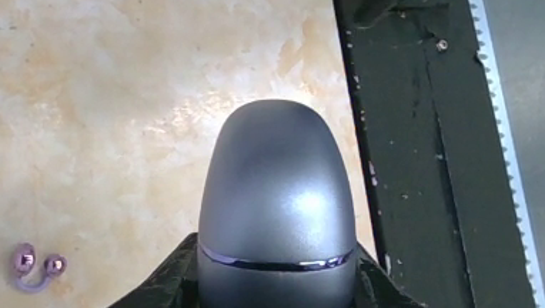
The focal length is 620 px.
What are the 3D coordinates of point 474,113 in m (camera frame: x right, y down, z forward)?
(0.155, -0.031, 0.475)

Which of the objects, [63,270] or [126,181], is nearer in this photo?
[63,270]

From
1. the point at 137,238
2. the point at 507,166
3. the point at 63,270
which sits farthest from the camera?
the point at 507,166

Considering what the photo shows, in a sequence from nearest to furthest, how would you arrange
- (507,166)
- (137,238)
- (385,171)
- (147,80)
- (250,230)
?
(250,230) < (137,238) < (147,80) < (385,171) < (507,166)

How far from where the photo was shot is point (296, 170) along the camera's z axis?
0.334ft

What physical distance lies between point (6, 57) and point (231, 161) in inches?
12.32

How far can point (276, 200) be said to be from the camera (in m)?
0.097

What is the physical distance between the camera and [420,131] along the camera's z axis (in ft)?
1.497

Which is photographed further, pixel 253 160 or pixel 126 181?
pixel 126 181

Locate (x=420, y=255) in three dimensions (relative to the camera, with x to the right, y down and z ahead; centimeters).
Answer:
(10.4, 7.2, 43.3)

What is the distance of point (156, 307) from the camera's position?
0.101m

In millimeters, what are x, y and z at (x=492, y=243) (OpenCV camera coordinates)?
(163, 66, 453)

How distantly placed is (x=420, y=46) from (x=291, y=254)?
40.7 centimetres

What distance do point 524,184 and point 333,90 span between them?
170 millimetres

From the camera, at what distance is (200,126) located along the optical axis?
403mm

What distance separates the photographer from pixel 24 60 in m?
0.375

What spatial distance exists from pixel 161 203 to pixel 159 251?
0.099 ft

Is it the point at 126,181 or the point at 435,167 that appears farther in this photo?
the point at 435,167

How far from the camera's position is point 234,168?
0.103 m

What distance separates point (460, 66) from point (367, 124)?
0.322 ft

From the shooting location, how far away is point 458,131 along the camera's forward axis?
465mm

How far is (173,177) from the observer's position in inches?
15.33
